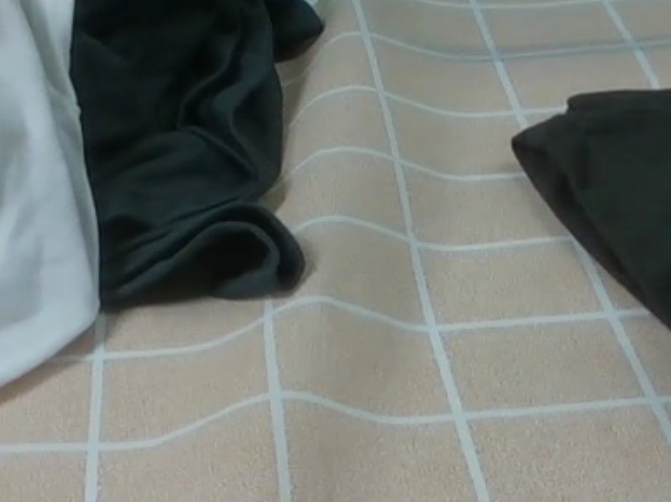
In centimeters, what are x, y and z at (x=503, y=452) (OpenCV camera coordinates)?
(4.0, 4.8, 37.5)

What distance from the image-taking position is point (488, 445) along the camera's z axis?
0.38 metres

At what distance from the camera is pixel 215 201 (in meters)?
0.46

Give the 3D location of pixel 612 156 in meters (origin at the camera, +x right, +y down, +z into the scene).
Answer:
(0.082, -0.028, 0.477)

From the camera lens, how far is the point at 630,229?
0.44 meters

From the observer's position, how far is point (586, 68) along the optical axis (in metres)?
0.55

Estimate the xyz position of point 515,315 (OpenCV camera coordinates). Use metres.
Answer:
(0.048, 0.018, 0.426)

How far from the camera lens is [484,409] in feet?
1.28

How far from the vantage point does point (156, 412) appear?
0.39 metres

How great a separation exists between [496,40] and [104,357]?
0.23 meters

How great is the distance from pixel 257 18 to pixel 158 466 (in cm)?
22.6

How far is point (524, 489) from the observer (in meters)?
0.36

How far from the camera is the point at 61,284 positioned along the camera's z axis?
0.42m

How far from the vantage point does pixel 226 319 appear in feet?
1.40
